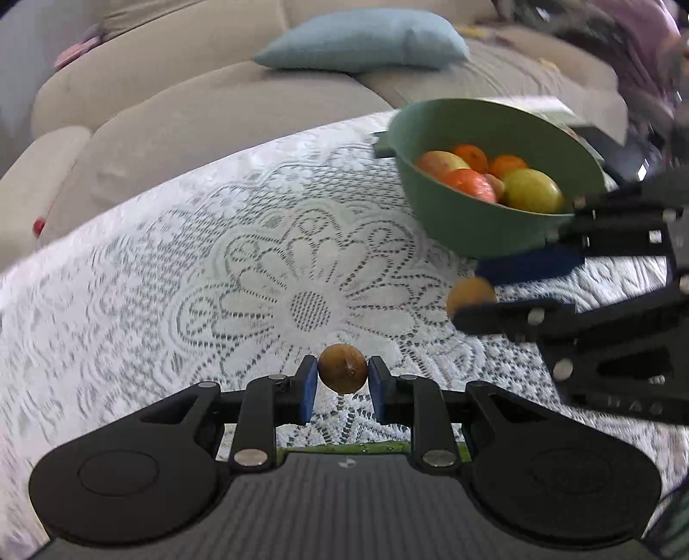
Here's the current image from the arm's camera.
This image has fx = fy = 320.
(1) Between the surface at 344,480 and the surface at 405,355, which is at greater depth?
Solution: surface at 405,355
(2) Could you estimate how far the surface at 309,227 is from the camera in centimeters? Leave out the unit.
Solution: 29.6
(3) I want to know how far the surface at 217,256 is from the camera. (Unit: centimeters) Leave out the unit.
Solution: 28.4
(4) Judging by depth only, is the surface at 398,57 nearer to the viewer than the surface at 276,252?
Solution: Nope.
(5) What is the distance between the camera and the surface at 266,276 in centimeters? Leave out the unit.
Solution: 26.4
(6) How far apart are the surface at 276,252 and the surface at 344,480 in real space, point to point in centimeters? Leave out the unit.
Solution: 24.4
